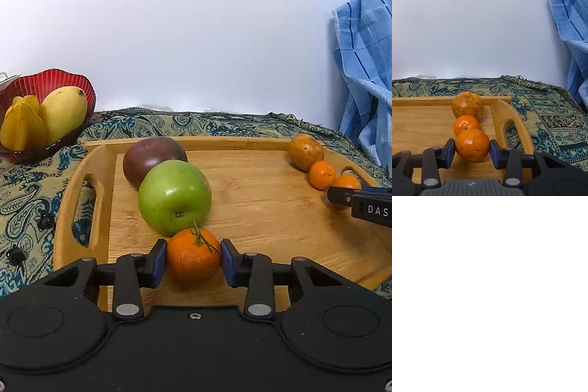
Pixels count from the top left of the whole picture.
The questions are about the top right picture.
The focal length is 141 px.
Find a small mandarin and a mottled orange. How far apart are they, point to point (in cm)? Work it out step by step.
Small mandarin: at (465, 124), depth ≈ 18.7 cm
Mottled orange: at (467, 104), depth ≈ 21.1 cm
Difference in the image plane ≈ 2.6 cm
Depth difference = 21.1 − 18.7 = 2.4 cm
Total distance = √(difference in the image plane² + depth difference²) = √(2.6² + 2.4²) = 3.5 cm
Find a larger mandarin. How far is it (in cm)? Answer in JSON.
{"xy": [472, 144], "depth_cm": 12.5}
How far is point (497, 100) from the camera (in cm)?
26.8
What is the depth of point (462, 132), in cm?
13.6
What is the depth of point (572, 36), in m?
0.360
